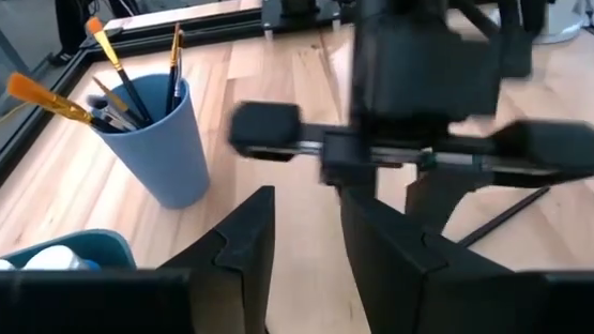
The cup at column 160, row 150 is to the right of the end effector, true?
No
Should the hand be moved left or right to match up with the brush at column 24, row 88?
Should be left.
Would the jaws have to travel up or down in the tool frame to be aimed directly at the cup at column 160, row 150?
Move down.
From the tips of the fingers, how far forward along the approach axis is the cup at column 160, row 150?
15 cm in the pointing direction.
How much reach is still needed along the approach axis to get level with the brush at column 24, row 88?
Close to 10 cm.
